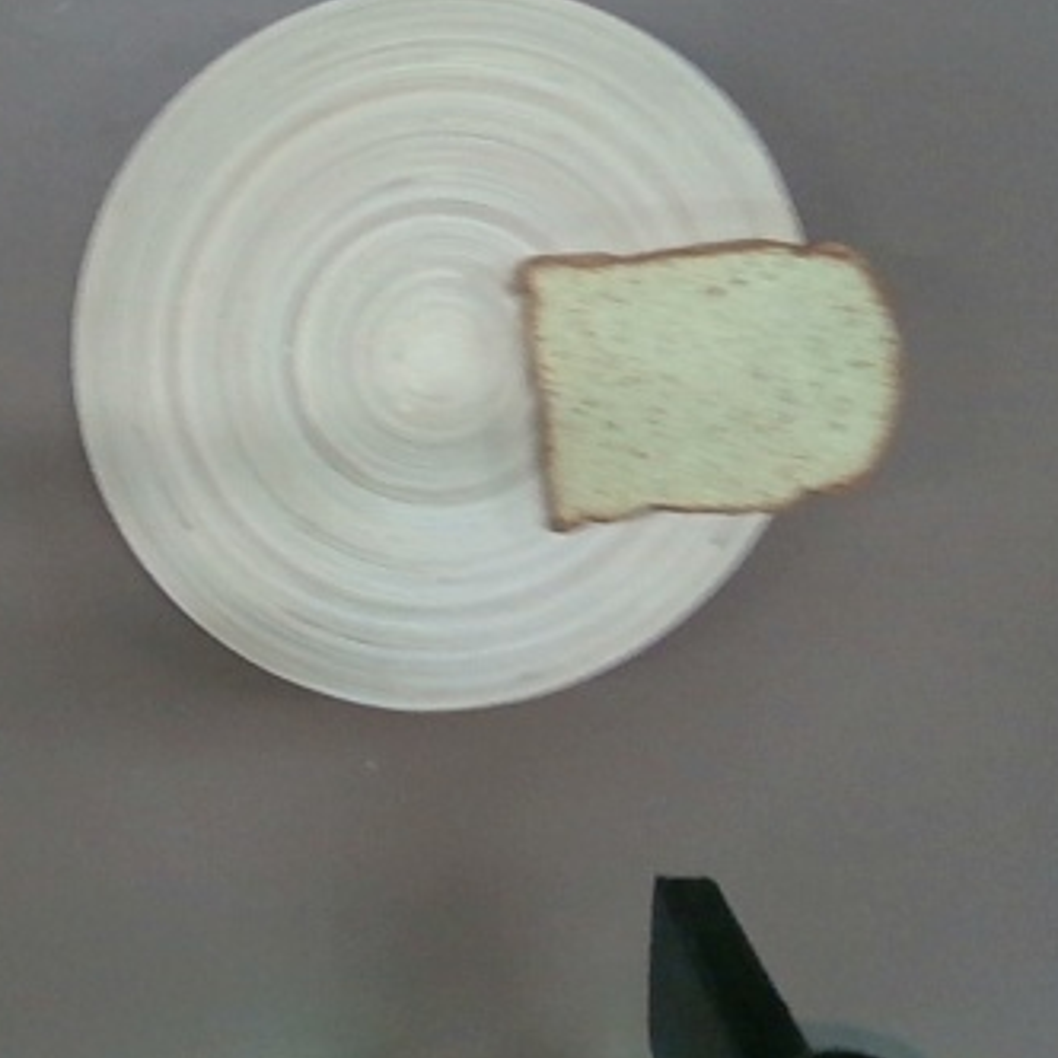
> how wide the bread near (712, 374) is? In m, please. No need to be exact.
It measures about 0.14m.
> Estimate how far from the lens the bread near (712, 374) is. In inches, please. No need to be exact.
It's 20in away.
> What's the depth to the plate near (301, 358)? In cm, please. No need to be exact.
Around 52cm.
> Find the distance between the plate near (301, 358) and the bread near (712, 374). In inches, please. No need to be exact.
Just about 7in.
